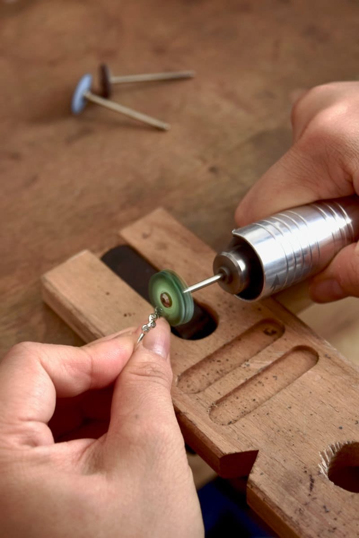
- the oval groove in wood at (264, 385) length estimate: 4.4 centimetres.
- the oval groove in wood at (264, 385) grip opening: 1.0 centimetres.
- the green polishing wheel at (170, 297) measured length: 2.0 centimetres.
